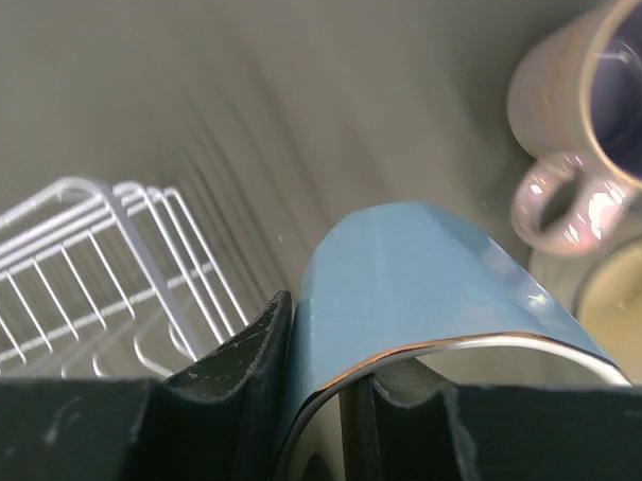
- depth at the spot at (306,206): 30.6 cm
- depth at the spot at (201,114): 30.1 cm
- depth at the spot at (46,407): 3.3 cm
